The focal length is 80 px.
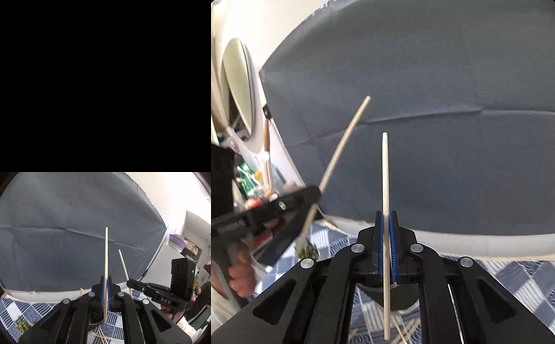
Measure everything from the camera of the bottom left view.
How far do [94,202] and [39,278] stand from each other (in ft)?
1.172

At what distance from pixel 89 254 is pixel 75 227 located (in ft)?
0.407

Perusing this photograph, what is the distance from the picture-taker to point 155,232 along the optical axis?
1.688 feet

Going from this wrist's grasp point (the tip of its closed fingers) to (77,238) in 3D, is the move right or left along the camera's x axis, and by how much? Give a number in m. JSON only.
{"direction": "left", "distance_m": 0.092}

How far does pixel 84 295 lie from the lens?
0.075 m

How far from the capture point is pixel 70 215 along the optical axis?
0.671 feet

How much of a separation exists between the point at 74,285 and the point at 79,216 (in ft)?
1.057

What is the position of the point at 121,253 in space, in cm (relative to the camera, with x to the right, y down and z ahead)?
(8.9, -2.7, 42.3)

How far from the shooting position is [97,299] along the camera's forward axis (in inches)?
2.90

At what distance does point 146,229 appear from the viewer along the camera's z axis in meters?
0.431

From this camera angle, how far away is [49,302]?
273 mm

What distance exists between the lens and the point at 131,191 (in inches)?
9.62

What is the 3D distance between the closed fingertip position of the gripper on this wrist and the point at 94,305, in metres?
0.065

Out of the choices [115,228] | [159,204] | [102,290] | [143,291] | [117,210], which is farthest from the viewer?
[159,204]

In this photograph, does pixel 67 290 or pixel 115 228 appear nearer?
pixel 115 228

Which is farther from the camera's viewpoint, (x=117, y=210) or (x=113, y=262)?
(x=113, y=262)

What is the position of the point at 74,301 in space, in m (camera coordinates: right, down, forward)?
(-0.032, 0.045, 0.071)

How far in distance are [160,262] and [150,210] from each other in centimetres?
59.5

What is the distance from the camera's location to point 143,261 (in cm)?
64.7

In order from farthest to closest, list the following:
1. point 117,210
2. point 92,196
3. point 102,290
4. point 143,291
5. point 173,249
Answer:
1. point 173,249
2. point 117,210
3. point 92,196
4. point 143,291
5. point 102,290

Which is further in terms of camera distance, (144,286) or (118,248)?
(118,248)

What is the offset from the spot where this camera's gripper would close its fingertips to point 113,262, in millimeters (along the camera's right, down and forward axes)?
(47, -12, 301)

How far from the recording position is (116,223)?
30.5 centimetres

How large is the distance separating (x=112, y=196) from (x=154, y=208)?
0.322 metres

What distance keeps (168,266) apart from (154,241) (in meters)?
0.335

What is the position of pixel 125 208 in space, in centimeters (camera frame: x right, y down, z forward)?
(8.7, -20.7, 28.5)

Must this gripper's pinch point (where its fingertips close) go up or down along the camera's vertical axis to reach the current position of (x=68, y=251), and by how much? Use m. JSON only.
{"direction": "up", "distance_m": 0.057}
